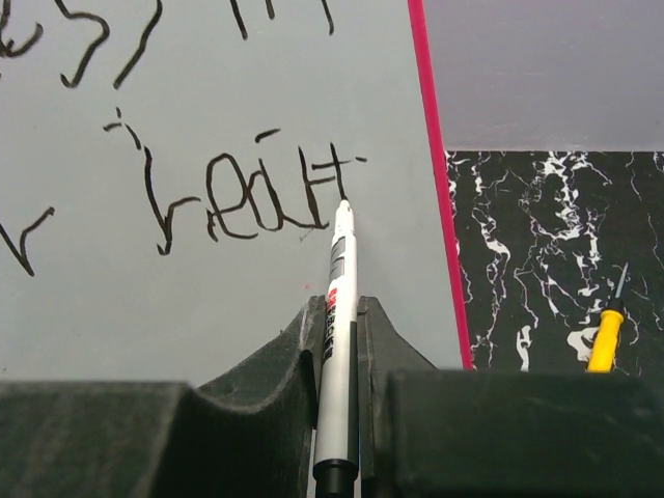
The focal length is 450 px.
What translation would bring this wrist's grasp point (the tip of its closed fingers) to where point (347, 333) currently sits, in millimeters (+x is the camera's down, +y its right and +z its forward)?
(4, 1, -26)

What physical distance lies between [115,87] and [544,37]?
48.7 cm

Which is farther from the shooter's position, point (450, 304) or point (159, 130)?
point (450, 304)

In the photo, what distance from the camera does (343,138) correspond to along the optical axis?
0.626 feet

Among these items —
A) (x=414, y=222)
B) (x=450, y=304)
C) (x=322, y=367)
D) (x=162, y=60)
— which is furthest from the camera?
(x=450, y=304)

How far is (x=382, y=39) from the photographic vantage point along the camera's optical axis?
0.171m

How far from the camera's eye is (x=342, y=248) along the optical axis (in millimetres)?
170

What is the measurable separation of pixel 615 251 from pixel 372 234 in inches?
14.47

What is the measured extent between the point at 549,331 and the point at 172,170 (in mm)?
366

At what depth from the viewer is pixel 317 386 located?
0.110 metres

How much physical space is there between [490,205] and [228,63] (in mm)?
429

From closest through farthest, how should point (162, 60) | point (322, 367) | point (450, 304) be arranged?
point (322, 367)
point (162, 60)
point (450, 304)

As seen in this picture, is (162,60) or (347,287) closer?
(347,287)

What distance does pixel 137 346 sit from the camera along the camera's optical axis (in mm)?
240

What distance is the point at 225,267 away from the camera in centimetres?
21.9

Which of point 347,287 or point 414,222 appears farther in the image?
point 414,222

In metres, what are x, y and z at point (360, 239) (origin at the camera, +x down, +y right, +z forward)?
(-0.005, 0.014, 0.215)

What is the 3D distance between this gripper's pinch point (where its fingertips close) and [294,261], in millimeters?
75

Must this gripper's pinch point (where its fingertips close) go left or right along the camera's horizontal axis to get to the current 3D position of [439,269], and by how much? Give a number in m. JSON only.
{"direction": "right", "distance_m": 0.051}

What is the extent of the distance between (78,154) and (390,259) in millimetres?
143

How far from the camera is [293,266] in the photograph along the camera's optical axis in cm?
22.1

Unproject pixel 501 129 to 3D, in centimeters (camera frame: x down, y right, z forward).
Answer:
(-15.9, 22.5, 58.0)

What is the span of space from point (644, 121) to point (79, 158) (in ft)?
1.965

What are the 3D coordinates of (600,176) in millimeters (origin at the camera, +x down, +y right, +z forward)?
(-89, 329, 526)

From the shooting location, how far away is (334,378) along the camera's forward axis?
0.353 ft

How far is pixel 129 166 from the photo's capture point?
19.3 cm

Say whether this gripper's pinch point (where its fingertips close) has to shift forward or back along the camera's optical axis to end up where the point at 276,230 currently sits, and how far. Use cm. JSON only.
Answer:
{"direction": "forward", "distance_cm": 6.2}
